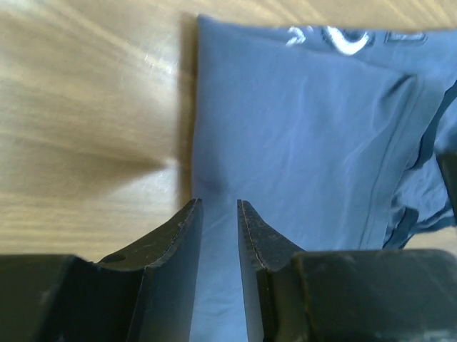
The blue fabric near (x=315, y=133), relative to the gripper: left side or right side?
Answer: Right
From this vantage point, how far off is the blue fabric?
Answer: 210 millimeters
